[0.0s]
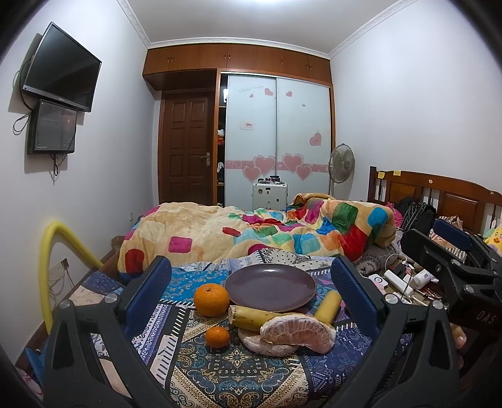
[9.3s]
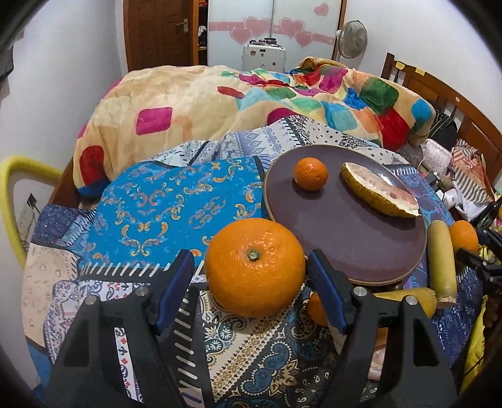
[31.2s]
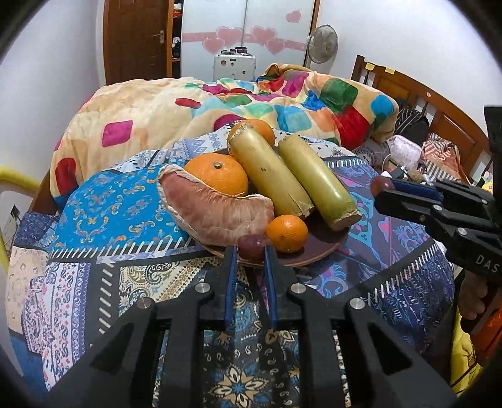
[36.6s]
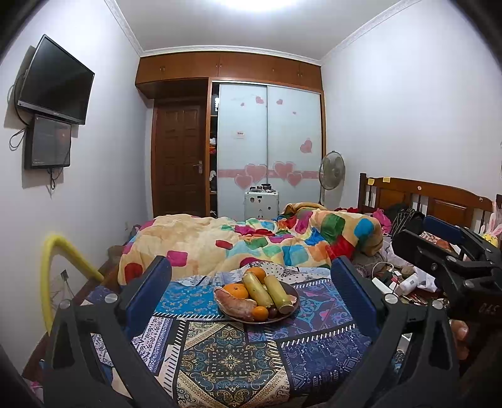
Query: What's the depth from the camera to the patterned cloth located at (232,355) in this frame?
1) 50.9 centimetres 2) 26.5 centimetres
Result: 2)
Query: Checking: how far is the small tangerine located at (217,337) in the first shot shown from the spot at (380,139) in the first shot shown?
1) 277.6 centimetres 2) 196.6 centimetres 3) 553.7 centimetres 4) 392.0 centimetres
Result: 2)
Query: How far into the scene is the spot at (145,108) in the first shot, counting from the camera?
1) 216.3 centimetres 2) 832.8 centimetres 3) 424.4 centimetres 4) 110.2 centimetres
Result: 1)
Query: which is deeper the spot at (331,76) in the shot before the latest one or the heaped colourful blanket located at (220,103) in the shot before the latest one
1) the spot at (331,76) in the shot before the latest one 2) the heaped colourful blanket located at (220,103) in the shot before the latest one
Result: 1)
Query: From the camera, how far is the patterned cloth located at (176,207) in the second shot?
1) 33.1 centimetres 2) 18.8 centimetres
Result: 2)
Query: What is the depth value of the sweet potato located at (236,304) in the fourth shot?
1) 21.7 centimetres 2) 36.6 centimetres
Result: 2)
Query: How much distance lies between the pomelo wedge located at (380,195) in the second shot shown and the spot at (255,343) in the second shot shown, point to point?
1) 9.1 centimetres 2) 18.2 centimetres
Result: 2)
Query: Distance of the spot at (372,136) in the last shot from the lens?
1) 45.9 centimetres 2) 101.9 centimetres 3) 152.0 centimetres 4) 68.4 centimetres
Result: 3)
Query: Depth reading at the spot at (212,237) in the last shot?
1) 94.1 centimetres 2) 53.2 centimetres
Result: 1)
